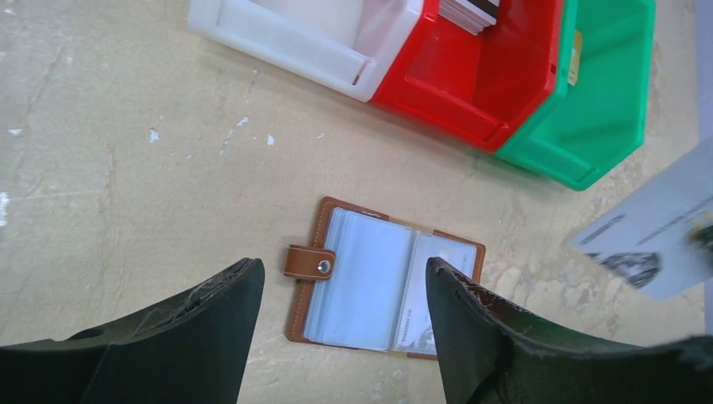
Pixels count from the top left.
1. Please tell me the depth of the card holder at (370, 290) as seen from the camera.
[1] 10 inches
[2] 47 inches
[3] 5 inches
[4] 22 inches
[1] 10 inches
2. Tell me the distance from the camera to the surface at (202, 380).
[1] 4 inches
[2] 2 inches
[1] 4 inches
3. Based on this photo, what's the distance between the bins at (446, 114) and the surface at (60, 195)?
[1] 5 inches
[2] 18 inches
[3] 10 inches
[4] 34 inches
[3] 10 inches
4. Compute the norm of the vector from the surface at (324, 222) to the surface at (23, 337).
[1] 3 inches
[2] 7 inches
[2] 7 inches
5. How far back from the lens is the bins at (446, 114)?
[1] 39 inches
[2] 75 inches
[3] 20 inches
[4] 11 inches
[4] 11 inches
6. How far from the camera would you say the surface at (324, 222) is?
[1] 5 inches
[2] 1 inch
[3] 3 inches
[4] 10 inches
[4] 10 inches
